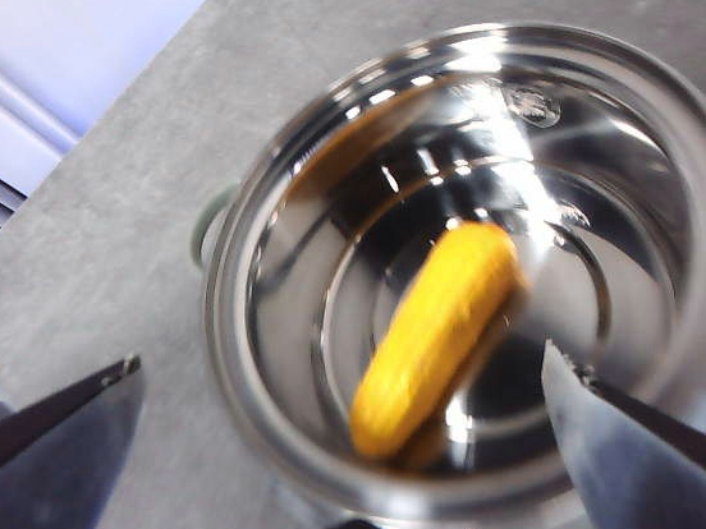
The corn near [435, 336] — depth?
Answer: 27.8 centimeters
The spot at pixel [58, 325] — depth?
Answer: 54.8 centimeters
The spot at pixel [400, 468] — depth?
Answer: 28.1 centimeters
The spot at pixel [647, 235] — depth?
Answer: 26.7 centimeters
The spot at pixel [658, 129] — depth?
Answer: 22.8 centimeters
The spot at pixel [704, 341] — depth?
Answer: 18.6 centimeters
